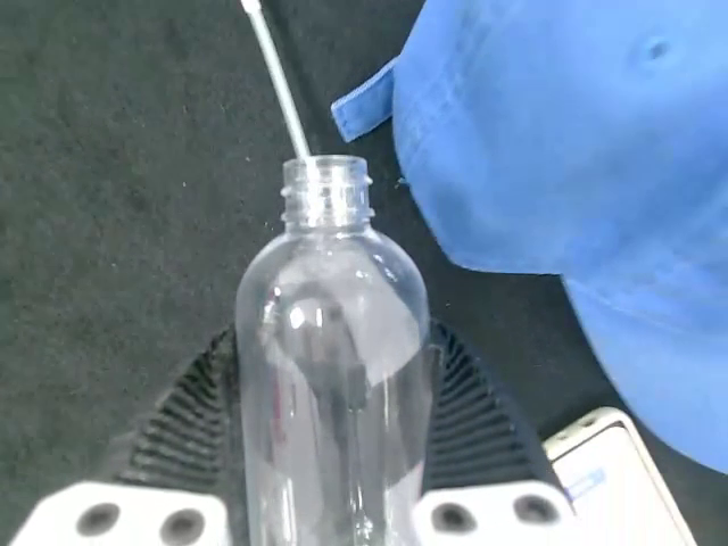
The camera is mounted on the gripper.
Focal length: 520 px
Q: Give an estimate of the distance between the thin white tube at x=279, y=79 and the blue cloth at x=568, y=137. Give it in inches. Just the number.
A: 4.3
Q: Note to self: check how much farther pixel x=198, y=189 is from the camera than pixel x=676, y=287. Give it in inches. Just the number.
A: 2.0
Q: Need the closer of the thin white tube at x=279, y=79 and the blue cloth at x=568, y=137 to the camera.
A: blue cloth
